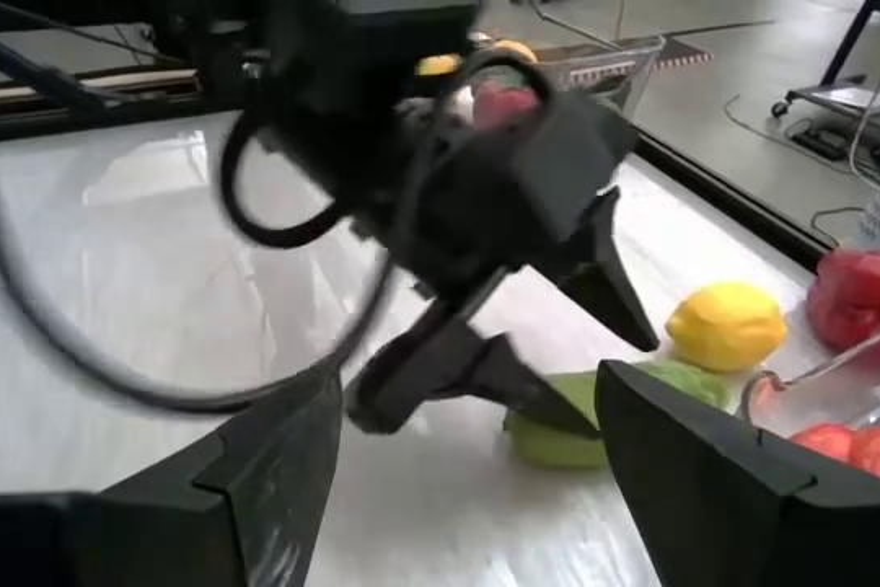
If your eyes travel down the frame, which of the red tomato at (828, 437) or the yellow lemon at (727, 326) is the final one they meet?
the red tomato
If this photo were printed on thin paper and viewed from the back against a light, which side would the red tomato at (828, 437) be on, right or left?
left
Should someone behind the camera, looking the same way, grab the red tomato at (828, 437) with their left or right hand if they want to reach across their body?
left
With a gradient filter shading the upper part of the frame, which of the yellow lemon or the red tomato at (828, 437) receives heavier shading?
the yellow lemon
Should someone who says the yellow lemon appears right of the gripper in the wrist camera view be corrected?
no
